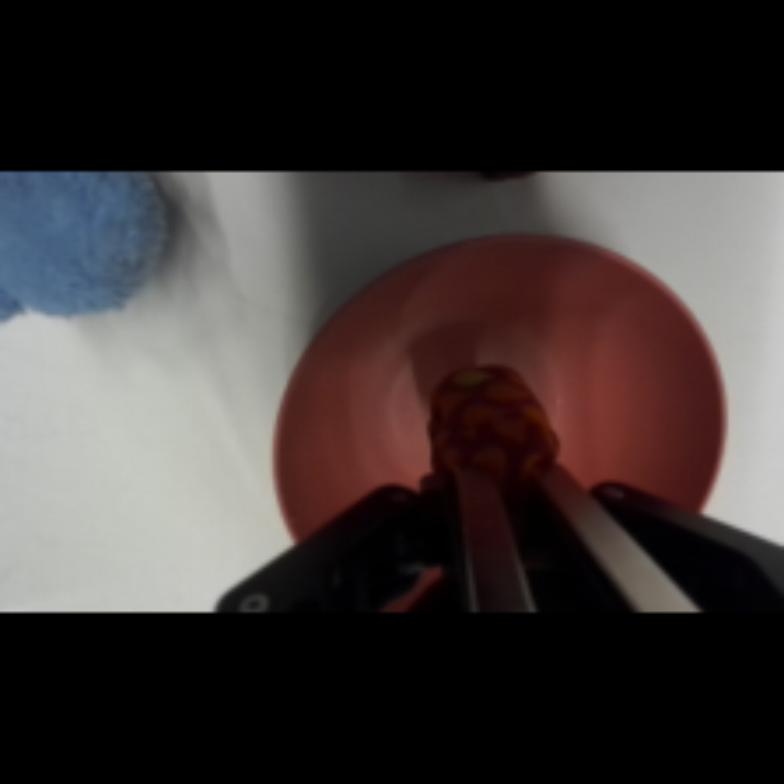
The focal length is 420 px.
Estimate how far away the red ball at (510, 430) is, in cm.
12.4
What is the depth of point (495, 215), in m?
0.188
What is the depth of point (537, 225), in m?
0.191
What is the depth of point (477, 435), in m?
0.119
